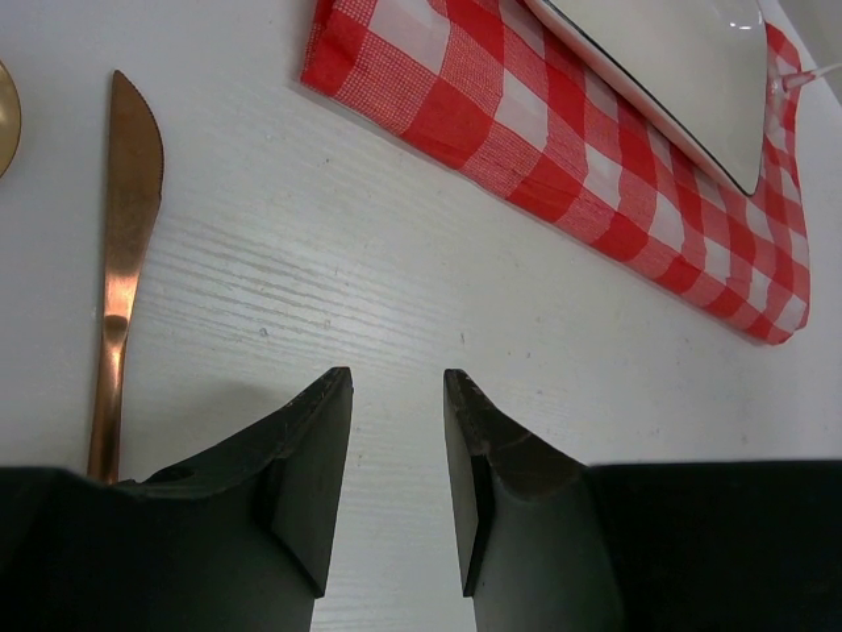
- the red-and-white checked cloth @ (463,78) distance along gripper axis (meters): 0.122
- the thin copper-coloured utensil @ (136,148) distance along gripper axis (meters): 0.055
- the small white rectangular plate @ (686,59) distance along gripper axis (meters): 0.246
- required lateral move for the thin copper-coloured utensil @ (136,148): left
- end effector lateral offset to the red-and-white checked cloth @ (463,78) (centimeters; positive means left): -2.2
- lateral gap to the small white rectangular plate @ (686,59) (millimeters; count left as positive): -170
